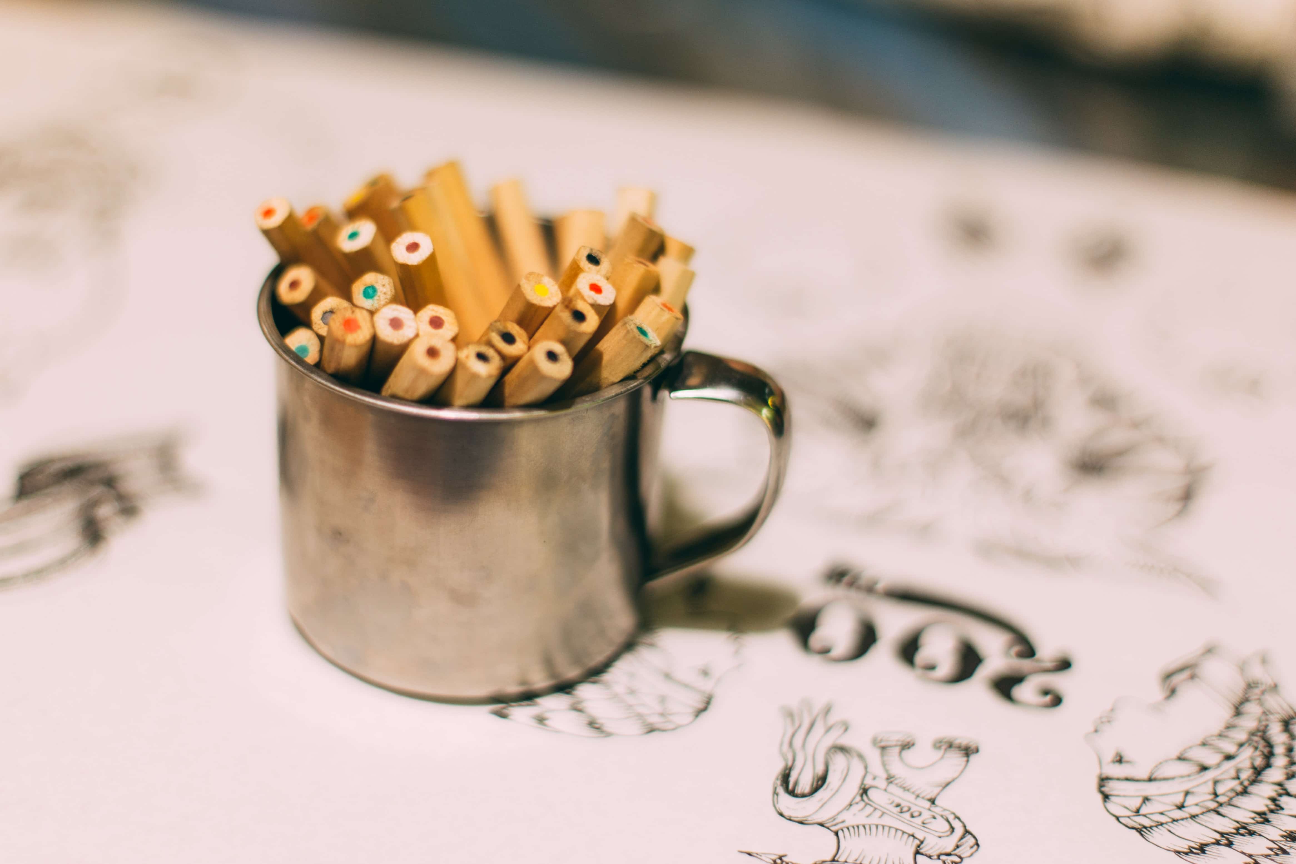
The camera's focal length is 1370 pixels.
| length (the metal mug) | 0.09 m |
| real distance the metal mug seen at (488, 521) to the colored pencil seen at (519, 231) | 0.07 m |
